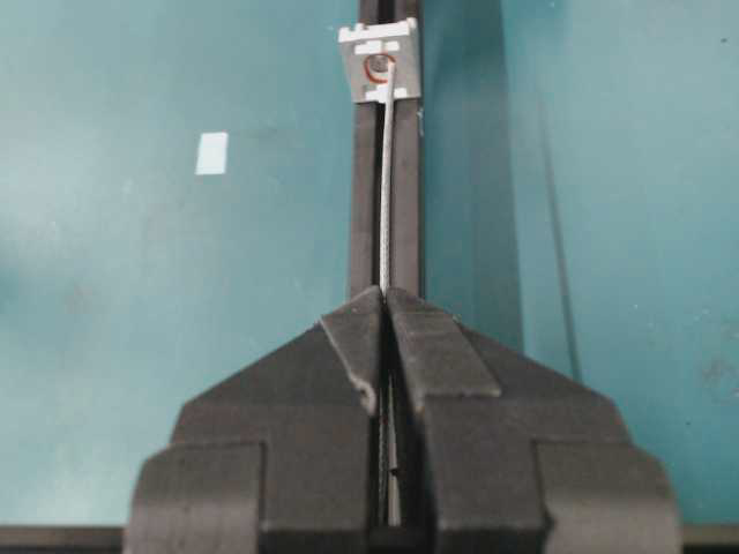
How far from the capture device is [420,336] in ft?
0.40

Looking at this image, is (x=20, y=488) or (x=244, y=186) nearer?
(x=20, y=488)

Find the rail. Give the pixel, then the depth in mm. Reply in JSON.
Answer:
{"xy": [367, 207], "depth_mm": 210}

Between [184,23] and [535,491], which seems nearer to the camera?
[535,491]

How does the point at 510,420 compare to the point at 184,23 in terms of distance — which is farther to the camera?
the point at 184,23

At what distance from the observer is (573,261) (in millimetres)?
235

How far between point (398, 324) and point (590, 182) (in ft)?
0.46

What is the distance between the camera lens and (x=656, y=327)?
0.726 feet

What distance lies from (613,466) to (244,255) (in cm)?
19.1

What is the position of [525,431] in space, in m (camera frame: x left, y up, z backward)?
(-0.018, -0.016, -0.086)

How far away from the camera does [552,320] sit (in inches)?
8.95

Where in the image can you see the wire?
(385,186)

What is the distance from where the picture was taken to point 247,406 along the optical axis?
0.09 metres

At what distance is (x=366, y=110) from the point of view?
0.735 feet

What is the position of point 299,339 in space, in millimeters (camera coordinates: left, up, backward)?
(11, -8, -121)

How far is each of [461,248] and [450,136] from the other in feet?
0.14

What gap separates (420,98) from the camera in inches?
8.89

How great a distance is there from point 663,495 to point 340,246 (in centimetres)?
18.0

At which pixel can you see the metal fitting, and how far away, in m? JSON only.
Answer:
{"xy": [380, 65], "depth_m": 0.210}

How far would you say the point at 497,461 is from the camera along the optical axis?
81 mm
